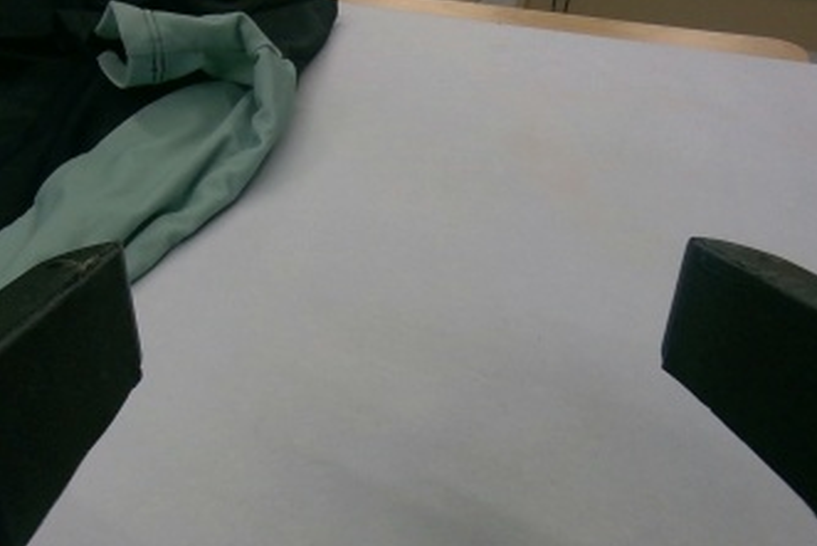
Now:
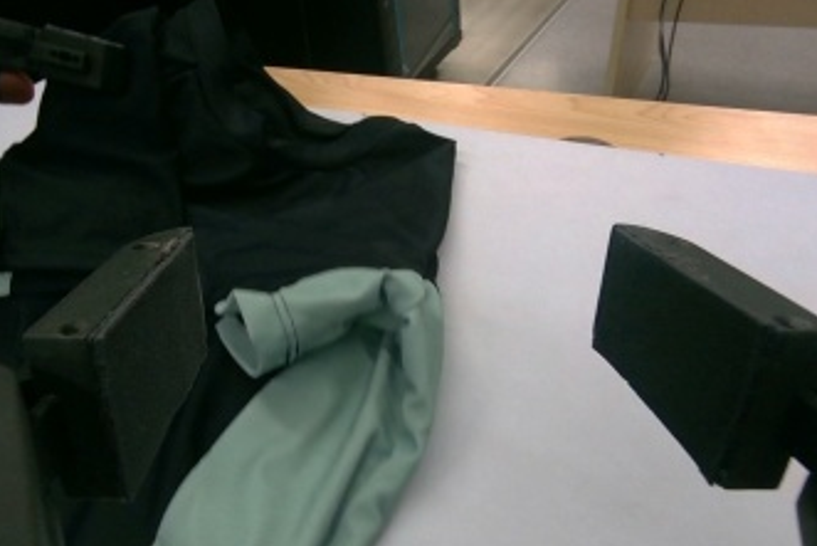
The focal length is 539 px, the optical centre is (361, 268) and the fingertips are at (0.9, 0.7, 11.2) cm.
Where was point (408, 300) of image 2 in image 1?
[259, 40]
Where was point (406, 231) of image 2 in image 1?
[279, 42]
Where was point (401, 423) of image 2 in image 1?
[250, 132]
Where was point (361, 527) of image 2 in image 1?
[211, 193]
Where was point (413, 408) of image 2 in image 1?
[259, 118]
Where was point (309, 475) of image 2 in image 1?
[171, 162]
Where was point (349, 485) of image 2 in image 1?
[204, 167]
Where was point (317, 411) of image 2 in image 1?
[183, 128]
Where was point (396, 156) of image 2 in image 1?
[280, 6]
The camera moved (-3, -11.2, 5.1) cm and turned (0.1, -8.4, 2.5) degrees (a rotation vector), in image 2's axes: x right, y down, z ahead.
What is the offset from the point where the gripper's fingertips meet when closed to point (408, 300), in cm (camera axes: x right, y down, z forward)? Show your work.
In image 1: (259, 40)
Lens distortion: small
Without the rotation = (259, 40) rotated by (-0.1, 8.4, -2.5) degrees = (330, 48)
Disparity in y = 48 - 300 = -252 px
Pixels from centre = 48 - 268 = -220 px
Depth = (focal length × move down - pixels from centre × move ahead) / disparity = (539 × (-11.2) - (-220) × 5.1) / (-252) = (-6036.8 - (-1122)) / (-252) = -4914.8 / (-252) = 19.5 cm
Right of the camera = (x - centre x) × depth / focal length = (408 - 361) × 19.5 / 539 = 1.7 cm
Down from the camera = (y - centre y) × depth / focal length = (300 - 268) × 19.5 / 539 = 1.2 cm
From the fingertips = (right, down, depth) - fingertips = (1.7, 1.2, 19.5) - (0.9, 0.7, 11.2) = (0.8, 0.5, 8.3) cm
Would closing now pinch that exact spot? no
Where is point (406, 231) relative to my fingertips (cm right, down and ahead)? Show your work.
In image 1: (279, 42)
Lens distortion: small
Without the rotation = (279, 42) rotated by (-0.1, 8.4, -2.5) degrees = (349, 48)
Disparity in y = 48 - 231 = -183 px
Pixels from centre = 48 - 268 = -220 px
Depth = (focal length × move down - pixels from centre × move ahead) / disparity = (539 × (-11.2) - (-220) × 5.1) / (-183) = (-6036.8 - (-1122)) / (-183) = -4914.8 / (-183) = 26.9 cm
Right of the camera = (x - centre x) × depth / focal length = (406 - 361) × 26.9 / 539 = 2.2 cm
Down from the camera = (y - centre y) × depth / focal length = (231 - 268) × 26.9 / 539 = -1.8 cm
From the fingertips = (right, down, depth) - fingertips = (2.2, -1.8, 26.9) - (0.9, 0.7, 11.2) = (1.3, -2.5, 15.7) cm
Would closing now pinch that exact spot? no
